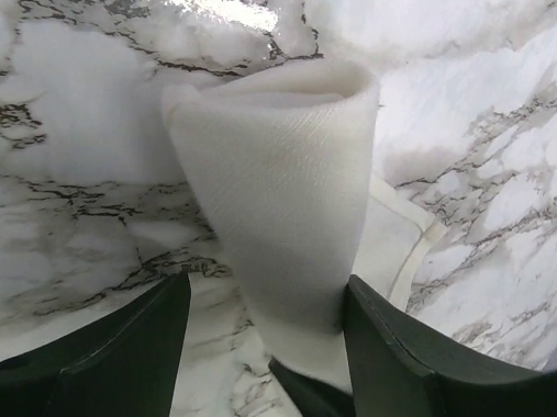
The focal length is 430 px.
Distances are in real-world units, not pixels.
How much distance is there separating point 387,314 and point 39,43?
0.345 feet

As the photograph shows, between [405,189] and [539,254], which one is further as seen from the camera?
[539,254]

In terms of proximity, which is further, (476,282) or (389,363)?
(476,282)

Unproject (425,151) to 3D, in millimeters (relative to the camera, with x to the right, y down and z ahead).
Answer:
(72, -27, 210)

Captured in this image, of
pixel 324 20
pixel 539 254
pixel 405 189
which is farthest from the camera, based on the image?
pixel 539 254

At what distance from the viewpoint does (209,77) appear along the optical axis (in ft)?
0.429

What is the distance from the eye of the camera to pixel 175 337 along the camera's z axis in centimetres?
12.9

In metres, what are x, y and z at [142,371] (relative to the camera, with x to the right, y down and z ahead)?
(-0.032, 0.039, 0.100)

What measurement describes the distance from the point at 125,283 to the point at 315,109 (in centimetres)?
8.7

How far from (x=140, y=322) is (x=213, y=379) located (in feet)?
0.362

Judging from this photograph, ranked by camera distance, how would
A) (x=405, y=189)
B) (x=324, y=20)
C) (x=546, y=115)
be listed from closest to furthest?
(x=324, y=20), (x=405, y=189), (x=546, y=115)

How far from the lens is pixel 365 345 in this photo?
0.107m

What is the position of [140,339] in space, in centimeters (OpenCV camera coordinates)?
(-3.2, 3.0, 9.8)

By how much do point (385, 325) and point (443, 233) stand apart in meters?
0.179

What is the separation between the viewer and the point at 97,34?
4.30 inches

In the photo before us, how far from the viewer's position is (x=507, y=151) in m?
0.257

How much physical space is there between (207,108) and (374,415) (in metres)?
0.086

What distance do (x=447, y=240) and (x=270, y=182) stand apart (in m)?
0.183

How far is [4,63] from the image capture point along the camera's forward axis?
101mm

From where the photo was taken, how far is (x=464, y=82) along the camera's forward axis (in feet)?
0.664

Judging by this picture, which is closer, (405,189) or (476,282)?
(405,189)

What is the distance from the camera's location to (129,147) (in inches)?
4.98

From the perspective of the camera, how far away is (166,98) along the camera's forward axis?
0.409ft
